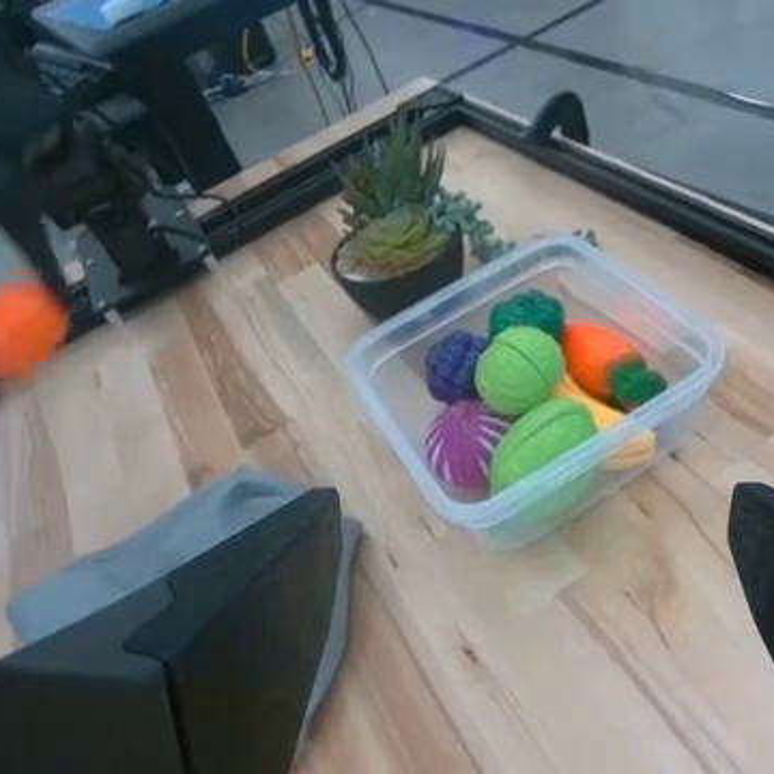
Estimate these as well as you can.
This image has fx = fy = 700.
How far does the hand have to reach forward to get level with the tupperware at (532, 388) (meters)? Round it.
0.25
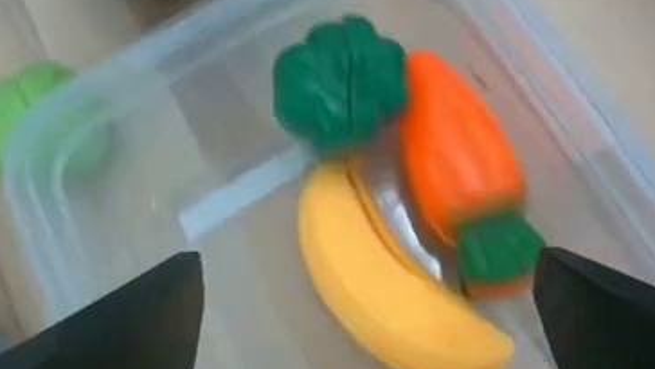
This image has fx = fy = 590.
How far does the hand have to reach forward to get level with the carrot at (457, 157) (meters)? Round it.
0.09
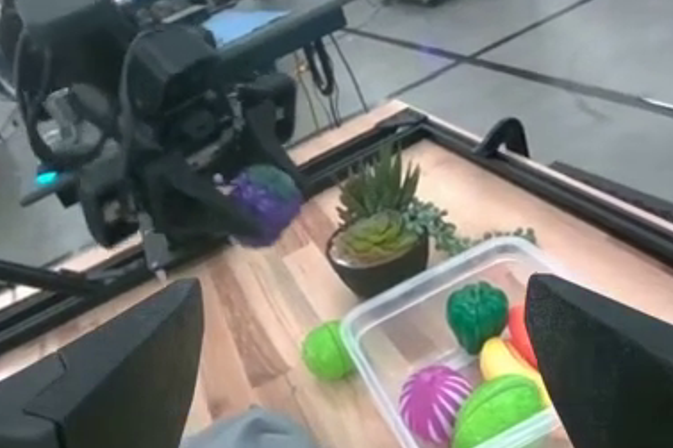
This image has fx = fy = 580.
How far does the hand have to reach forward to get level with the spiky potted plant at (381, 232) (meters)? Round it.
0.40
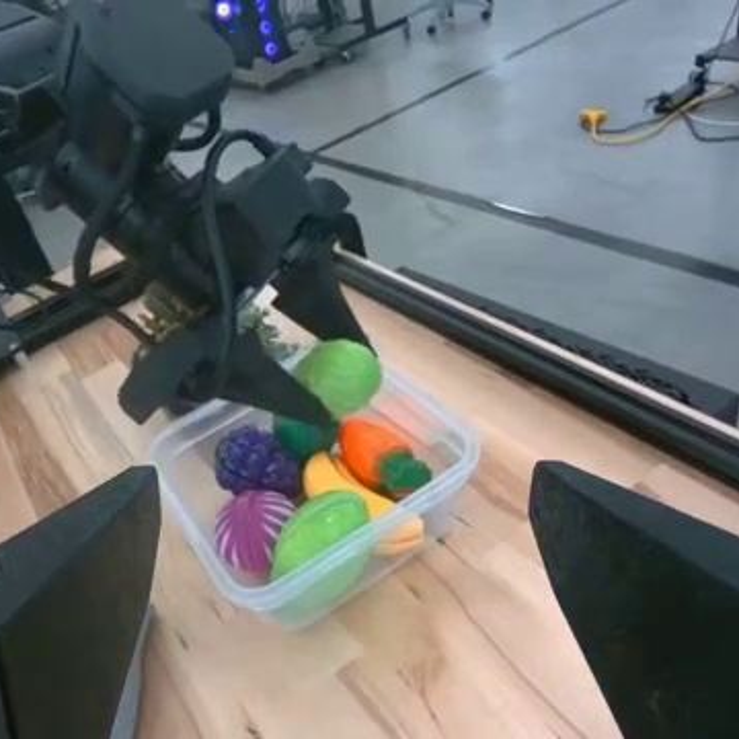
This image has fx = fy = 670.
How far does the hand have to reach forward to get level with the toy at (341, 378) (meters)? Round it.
0.24
